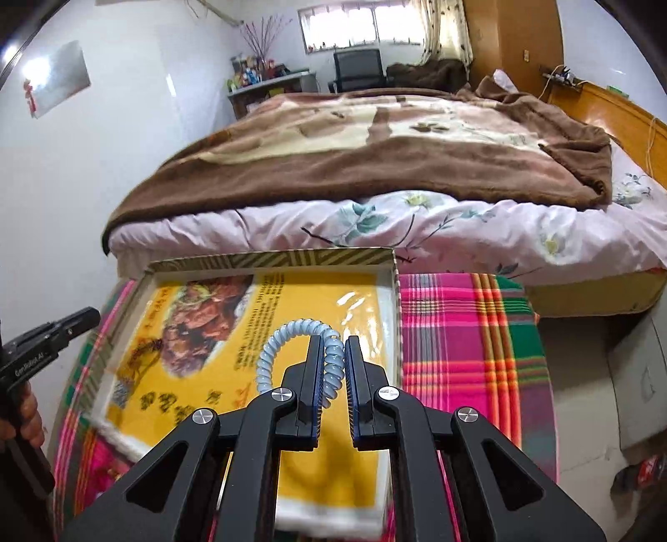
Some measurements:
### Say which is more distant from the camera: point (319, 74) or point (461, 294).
Point (319, 74) is further.

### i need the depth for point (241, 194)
It's roughly 52.1 centimeters from the lens.

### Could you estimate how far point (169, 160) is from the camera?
Maybe 71.5 centimeters.

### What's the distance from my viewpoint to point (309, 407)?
Close to 7.1 centimeters.

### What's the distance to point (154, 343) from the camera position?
Roughly 24.1 centimeters from the viewpoint.

